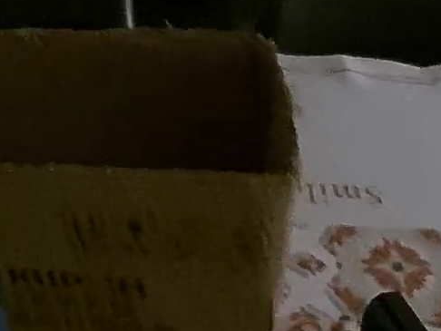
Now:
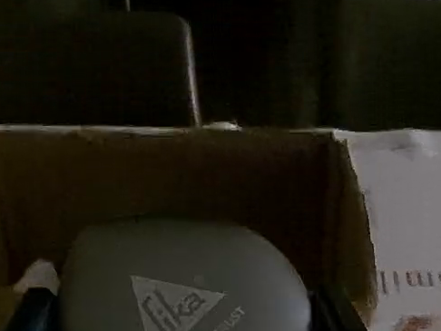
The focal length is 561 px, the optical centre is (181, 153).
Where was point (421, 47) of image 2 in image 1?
out of view
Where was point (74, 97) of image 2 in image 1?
[13, 18]
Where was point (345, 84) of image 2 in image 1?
[280, 14]
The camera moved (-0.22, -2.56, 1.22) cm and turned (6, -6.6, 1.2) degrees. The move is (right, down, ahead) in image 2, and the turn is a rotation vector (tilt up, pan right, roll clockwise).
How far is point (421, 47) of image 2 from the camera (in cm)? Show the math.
Same point in image 1: out of view, so can't triangulate
Depth: about 74.5 cm
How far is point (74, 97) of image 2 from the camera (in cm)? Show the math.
Same point in image 1: (13, 18)
Lens distortion: too large to triangulate
Depth: about 73.7 cm
